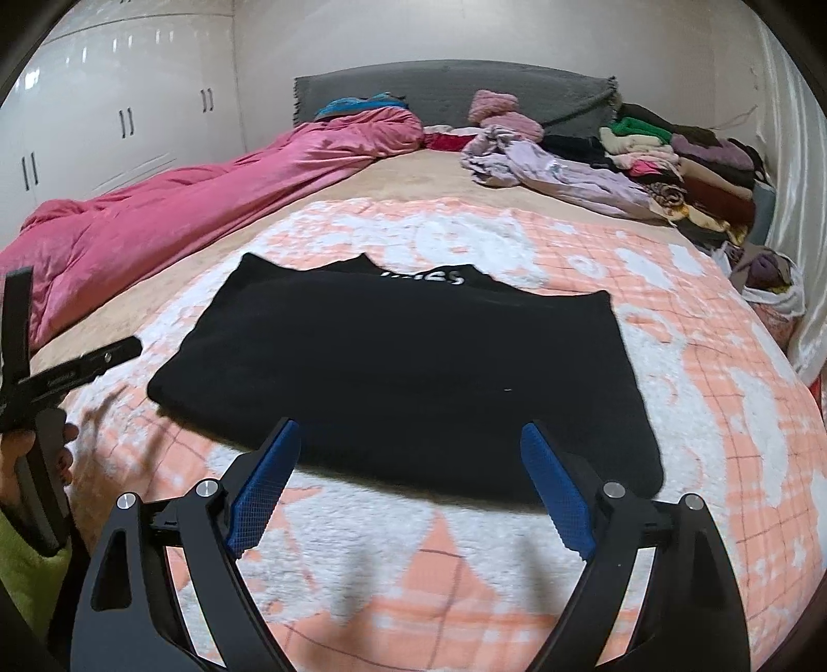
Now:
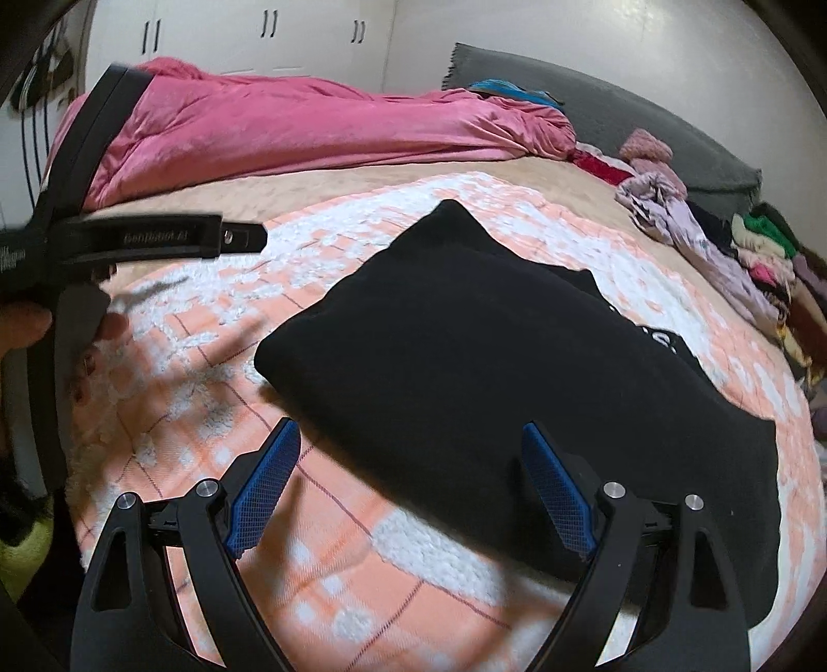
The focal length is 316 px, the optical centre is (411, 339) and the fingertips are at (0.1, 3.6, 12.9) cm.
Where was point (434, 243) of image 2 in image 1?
[240, 288]
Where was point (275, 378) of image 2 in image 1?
[162, 404]
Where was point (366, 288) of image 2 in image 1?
[201, 335]
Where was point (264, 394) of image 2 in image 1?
[160, 414]
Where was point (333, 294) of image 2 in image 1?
[182, 346]
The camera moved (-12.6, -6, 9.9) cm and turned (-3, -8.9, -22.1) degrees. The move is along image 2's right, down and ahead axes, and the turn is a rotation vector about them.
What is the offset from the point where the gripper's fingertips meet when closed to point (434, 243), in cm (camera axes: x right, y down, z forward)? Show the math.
Match in image 1: (240, 288)
Lens distortion: too large to triangulate
Estimated depth ≈ 24.1 cm
Right of the camera ≈ 1.8 cm
Down from the camera ≈ -7.6 cm
Offset = (right, down, depth) − fingertips = (1.8, -7.6, 24.1) − (0.1, 3.6, 12.9) = (1.7, -11.2, 11.2) cm
Between the fingers? no
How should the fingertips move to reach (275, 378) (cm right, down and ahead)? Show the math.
Match in image 1: (162, 404)
Lens distortion: too large to triangulate
Estimated depth ≈ 14.5 cm
Right of the camera ≈ -6.7 cm
Down from the camera ≈ 1.9 cm
Offset = (right, down, depth) − fingertips = (-6.7, 1.9, 14.5) − (0.1, 3.6, 12.9) = (-6.8, -1.7, 1.6) cm
Between the fingers? no
